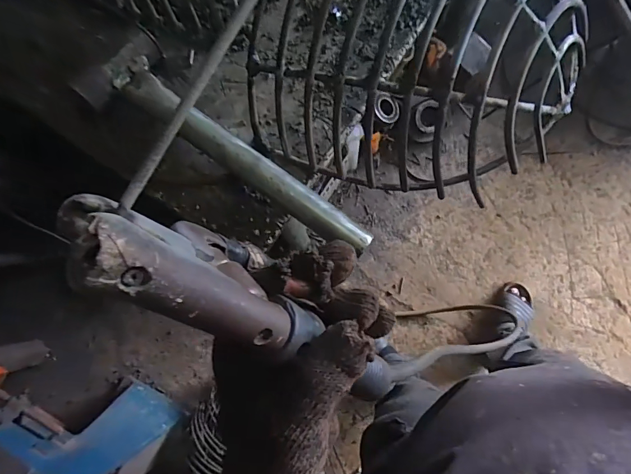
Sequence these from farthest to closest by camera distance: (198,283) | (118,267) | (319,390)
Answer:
(319,390)
(198,283)
(118,267)

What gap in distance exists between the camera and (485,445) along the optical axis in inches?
9.40

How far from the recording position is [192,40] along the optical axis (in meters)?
0.344

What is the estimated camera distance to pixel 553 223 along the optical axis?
1192 mm

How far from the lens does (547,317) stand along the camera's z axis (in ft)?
3.800

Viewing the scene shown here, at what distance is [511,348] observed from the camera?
92.6cm

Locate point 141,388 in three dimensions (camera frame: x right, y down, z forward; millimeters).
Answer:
(-481, 417, 1155)

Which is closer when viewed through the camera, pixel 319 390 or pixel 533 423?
pixel 319 390

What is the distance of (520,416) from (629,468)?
55 millimetres

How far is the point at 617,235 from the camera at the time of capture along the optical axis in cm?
117.4

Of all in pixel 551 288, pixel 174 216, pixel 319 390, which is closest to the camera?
pixel 319 390

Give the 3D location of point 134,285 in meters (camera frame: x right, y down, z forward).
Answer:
(-0.063, 0.017, 0.145)

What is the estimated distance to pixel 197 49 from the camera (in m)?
0.340

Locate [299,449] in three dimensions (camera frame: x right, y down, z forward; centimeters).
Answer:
(-0.8, 10.3, 20.3)

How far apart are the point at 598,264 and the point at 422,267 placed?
1.628 ft

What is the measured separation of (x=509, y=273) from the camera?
1.169 metres

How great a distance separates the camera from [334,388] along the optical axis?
20.0cm

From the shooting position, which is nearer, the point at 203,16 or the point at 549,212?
the point at 203,16

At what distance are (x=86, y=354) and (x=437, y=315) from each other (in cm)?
101.3

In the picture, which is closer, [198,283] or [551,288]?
[198,283]

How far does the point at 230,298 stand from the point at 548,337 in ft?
4.003

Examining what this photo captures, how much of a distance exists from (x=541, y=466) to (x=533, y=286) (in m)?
1.079

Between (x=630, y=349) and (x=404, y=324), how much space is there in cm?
62.4
